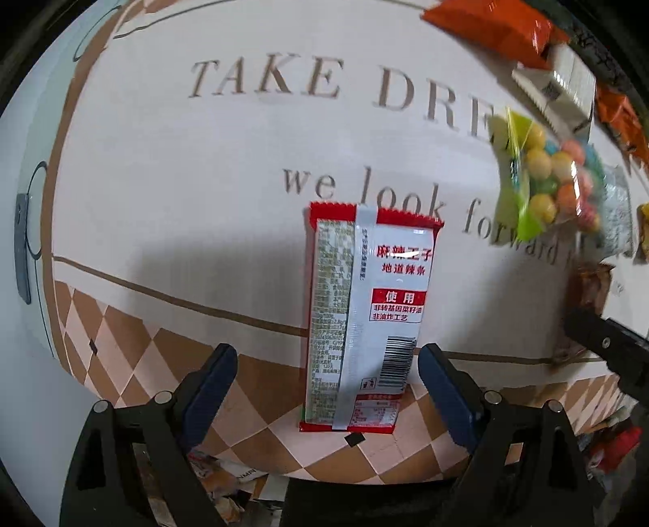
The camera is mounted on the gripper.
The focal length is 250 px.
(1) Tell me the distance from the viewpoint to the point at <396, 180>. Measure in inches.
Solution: 3.9 inches
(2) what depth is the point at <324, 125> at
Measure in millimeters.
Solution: 94 millimeters
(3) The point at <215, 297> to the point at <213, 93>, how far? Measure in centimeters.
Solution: 10.4 centimeters
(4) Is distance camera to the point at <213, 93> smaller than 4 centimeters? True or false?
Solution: False
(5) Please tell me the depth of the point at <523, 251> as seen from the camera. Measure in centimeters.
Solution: 10.2 centimeters
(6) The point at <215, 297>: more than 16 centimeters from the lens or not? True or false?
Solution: False
